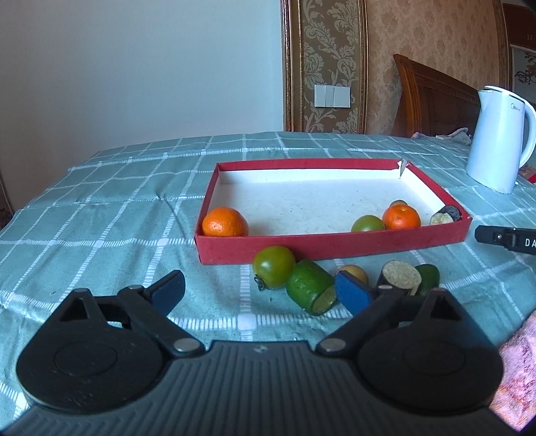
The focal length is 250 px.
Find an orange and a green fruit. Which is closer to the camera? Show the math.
Orange: pixel (222, 221), depth ≈ 21.5 cm
Green fruit: pixel (274, 262), depth ≈ 19.0 cm
Comparison: 19.0 < 21.5
Closer to the camera: green fruit
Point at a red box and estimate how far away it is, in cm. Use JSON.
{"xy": [310, 194], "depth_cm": 33.8}
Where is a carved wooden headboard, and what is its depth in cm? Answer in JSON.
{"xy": [436, 103], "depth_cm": 102.6}
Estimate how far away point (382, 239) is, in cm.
21.5
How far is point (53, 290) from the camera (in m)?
0.18
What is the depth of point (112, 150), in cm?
63.3
